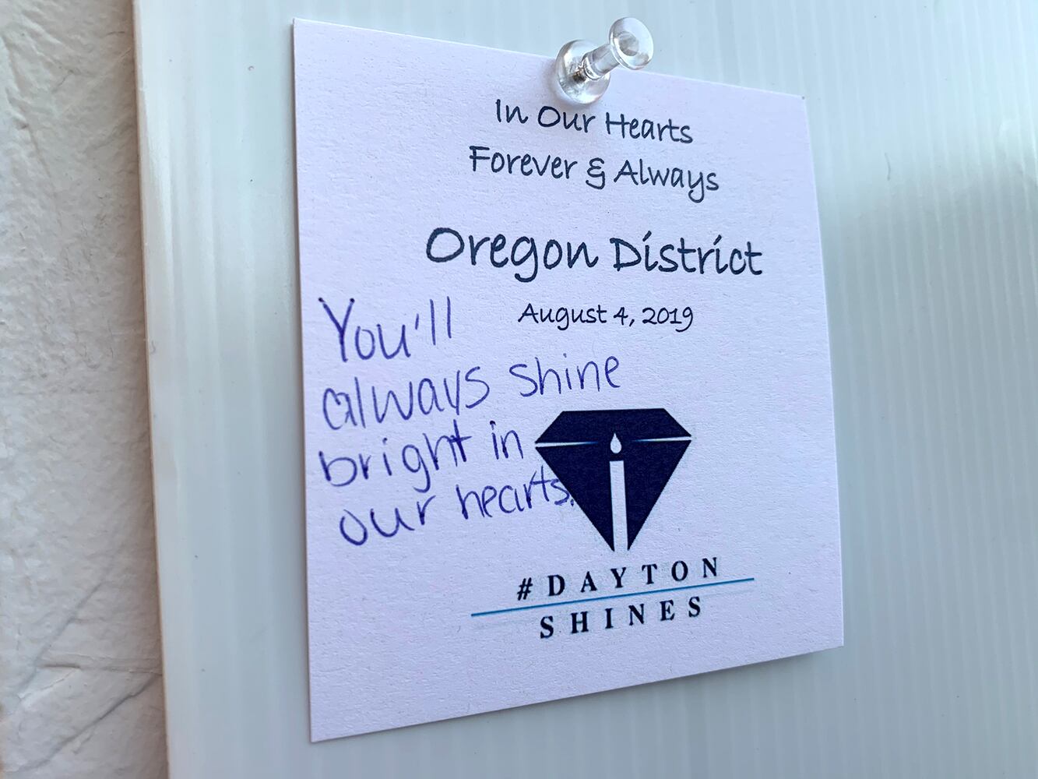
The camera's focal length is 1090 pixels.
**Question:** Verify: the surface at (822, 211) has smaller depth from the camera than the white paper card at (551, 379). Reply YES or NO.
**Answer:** NO

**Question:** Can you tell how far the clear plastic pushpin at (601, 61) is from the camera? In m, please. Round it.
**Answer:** 0.17 m

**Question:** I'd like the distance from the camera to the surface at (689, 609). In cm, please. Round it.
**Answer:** 17 cm

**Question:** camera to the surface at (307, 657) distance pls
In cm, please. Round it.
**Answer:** 15 cm

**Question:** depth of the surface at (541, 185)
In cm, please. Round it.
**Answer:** 17 cm

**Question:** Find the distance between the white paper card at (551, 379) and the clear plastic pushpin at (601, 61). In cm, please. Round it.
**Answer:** 5 cm

